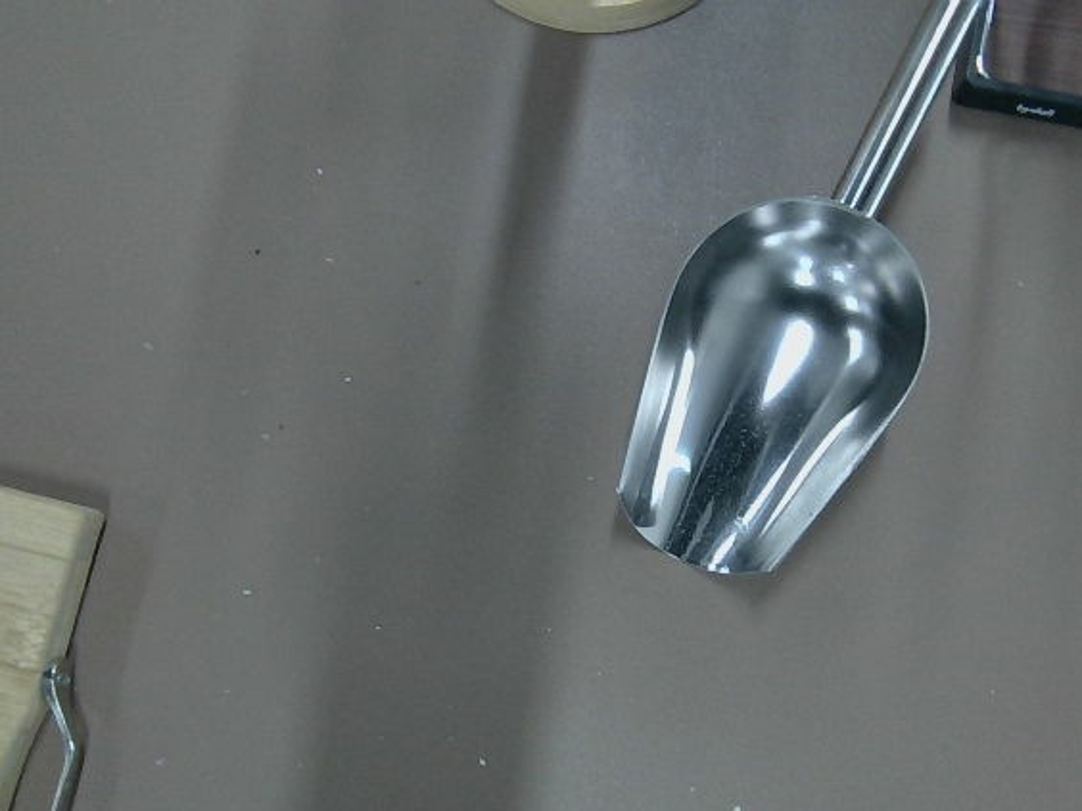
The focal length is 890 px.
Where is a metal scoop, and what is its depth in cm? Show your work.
Position in the image: (791, 340)
Edges: (713, 236), (926, 317)
Size in the image = √((926 - 713)² + (317 - 236)²) = 228 px
Physical size ≈ 8.5 cm
Depth = focal length · physical size / size in the image = 890 · 8.5 / 228 = 33.2 cm
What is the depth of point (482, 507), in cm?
36.6
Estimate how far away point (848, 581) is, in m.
0.36
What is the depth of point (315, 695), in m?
0.36
